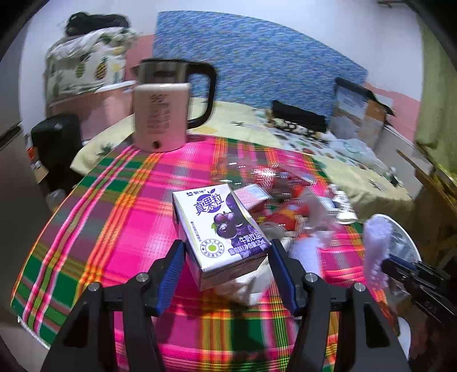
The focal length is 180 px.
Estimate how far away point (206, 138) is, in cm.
46.4
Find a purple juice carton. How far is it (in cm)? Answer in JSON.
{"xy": [226, 244], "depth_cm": 9.9}
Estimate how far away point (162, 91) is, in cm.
28.8
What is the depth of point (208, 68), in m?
0.32
